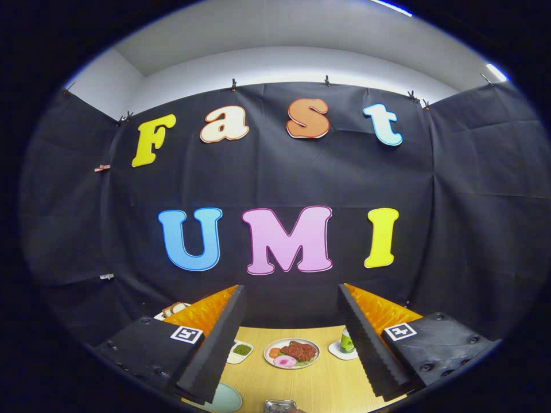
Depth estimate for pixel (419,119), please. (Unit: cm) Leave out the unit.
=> 73.4
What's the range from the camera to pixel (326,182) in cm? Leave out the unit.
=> 75.1
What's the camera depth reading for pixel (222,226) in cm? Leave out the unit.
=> 76.5
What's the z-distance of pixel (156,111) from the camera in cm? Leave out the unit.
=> 79.2
